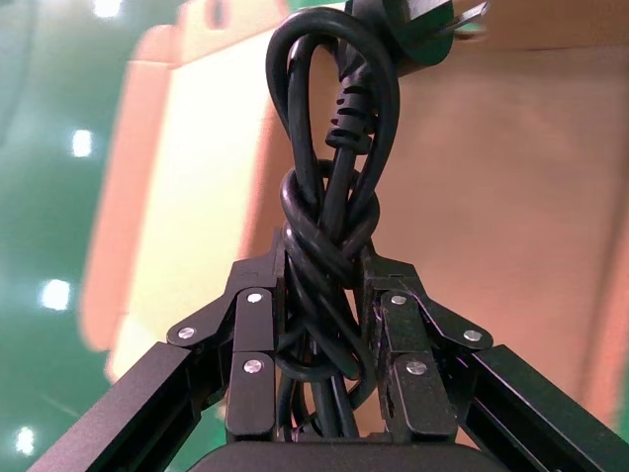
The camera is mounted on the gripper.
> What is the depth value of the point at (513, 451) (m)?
Around 0.096 m
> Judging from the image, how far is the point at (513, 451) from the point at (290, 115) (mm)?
Around 109 mm
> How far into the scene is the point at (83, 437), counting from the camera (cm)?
Around 7.7 cm
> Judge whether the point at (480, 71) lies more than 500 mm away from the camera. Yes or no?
No
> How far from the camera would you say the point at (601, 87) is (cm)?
Around 22.8 cm
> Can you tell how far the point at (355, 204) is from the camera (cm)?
Around 14.1 cm
